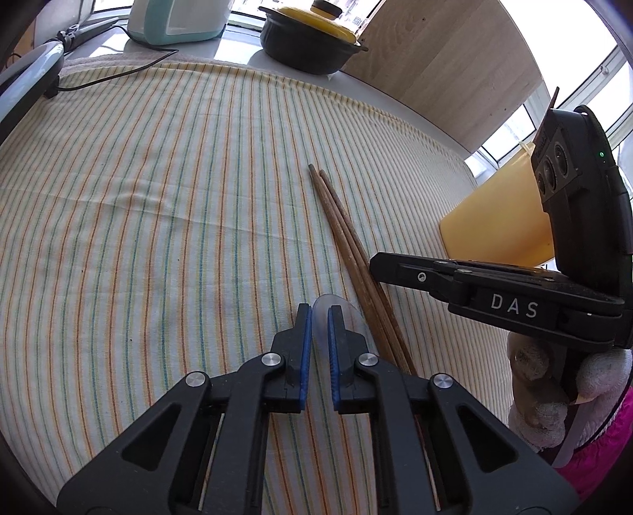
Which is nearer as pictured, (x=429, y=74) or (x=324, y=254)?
(x=324, y=254)

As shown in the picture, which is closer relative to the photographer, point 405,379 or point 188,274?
point 405,379

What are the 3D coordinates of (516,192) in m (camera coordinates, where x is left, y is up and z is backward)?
(-0.172, 0.050, -0.154)

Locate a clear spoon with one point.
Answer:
[327,303]

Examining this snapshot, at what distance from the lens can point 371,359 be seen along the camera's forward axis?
0.077m

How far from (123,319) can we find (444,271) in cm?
15.3

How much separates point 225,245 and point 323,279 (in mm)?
59

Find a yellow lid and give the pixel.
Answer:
[318,21]

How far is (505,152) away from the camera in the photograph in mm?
828

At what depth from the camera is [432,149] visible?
0.371 m

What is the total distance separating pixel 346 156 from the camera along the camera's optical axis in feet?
0.711

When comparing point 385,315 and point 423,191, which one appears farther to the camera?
point 423,191

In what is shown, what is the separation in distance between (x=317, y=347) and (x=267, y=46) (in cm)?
39.1

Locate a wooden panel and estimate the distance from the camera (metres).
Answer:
(455, 67), 0.381 metres

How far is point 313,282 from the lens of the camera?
13.8 centimetres

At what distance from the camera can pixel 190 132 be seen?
0.143 meters

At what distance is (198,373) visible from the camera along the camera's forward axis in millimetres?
66

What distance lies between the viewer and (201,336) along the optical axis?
0.317ft

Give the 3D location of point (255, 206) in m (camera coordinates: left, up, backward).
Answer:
(0.037, 0.026, -0.143)

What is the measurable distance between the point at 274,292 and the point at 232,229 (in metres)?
0.041

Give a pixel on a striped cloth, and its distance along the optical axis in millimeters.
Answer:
(158, 198), 112 millimeters
